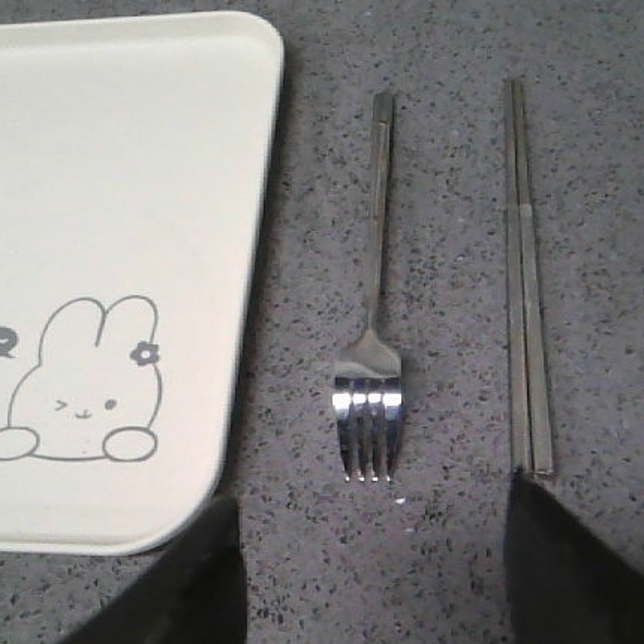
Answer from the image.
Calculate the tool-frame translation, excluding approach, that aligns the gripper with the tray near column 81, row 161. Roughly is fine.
Left by 5 in, up by 1 in.
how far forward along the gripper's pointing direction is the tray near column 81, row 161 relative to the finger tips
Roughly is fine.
Approximately 10 in.
